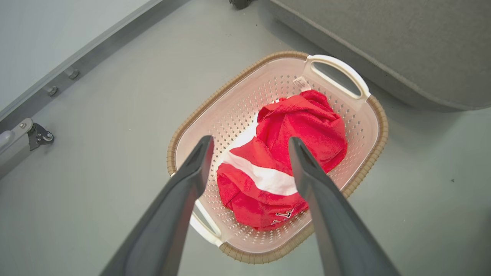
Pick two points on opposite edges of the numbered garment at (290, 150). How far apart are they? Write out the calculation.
Physical size ≈ 25.8 cm
Edge pixels: (235, 217), (329, 104)
Size in pixels = √((329 - 235)² + (217 - 104)²) = 147 px
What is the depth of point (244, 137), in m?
0.42
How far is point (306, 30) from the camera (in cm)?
42.3
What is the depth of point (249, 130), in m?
0.42
